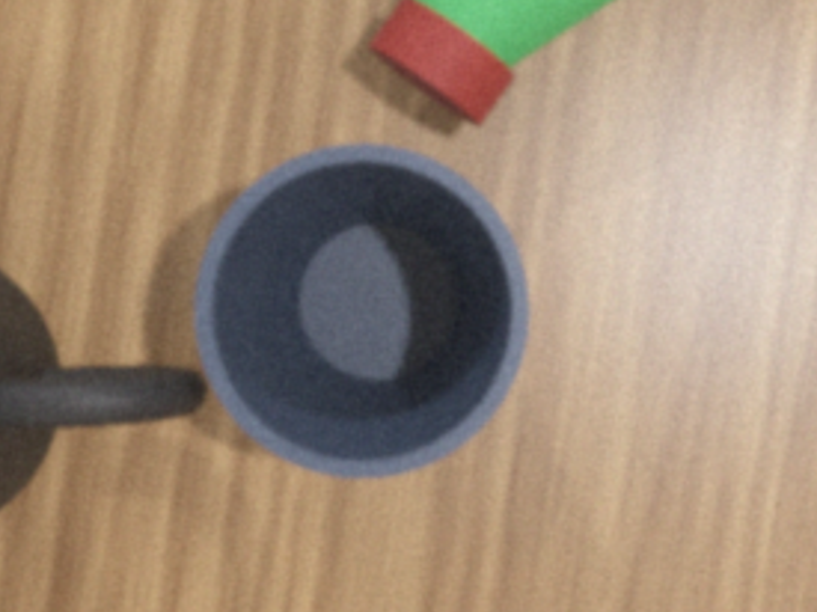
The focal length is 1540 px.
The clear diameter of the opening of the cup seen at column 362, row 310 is 5.4 cm.
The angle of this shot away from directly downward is 2 degrees.
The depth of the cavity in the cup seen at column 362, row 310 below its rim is 7.7 cm.
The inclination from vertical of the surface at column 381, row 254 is 90 degrees.
